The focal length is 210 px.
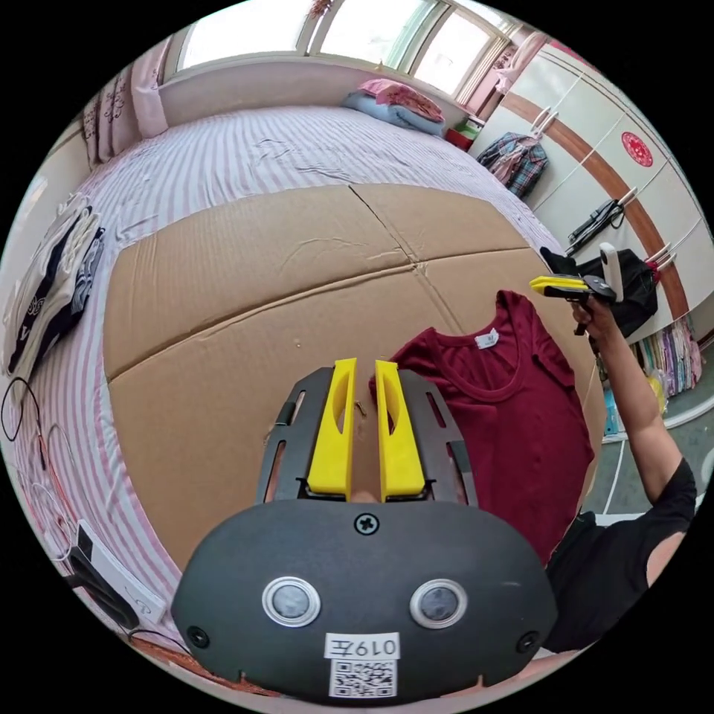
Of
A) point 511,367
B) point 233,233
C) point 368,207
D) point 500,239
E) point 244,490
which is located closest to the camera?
point 244,490

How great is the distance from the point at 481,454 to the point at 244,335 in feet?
1.407

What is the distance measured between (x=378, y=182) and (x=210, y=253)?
54.7 cm

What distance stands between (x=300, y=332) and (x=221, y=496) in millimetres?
264

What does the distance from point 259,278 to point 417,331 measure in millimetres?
290

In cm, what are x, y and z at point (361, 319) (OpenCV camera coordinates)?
(0.1, -7.0, 34.0)

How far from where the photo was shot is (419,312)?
379 millimetres

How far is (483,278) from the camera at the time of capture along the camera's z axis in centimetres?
48.0

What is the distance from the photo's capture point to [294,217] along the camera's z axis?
1.238 feet

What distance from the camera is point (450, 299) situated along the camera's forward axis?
413mm

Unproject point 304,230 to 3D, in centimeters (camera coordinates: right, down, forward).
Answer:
(-11.4, -26.7, 37.1)

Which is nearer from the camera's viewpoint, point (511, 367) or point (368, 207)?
point (511, 367)

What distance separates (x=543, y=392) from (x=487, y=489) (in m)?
0.301

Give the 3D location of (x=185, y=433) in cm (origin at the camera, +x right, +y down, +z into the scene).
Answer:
(-24.2, 10.0, 21.9)

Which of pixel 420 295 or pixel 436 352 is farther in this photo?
pixel 420 295

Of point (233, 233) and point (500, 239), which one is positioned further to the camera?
point (500, 239)

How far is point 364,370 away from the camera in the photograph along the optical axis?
12.31 inches

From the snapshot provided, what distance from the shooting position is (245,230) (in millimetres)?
337

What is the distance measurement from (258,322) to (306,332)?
7.7cm

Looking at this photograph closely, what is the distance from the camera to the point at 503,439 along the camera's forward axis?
32.9cm

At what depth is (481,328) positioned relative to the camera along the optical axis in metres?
0.409

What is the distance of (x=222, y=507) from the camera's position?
20.3 centimetres

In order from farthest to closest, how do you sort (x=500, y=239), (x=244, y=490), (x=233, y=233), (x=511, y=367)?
(x=500, y=239) > (x=511, y=367) > (x=233, y=233) > (x=244, y=490)
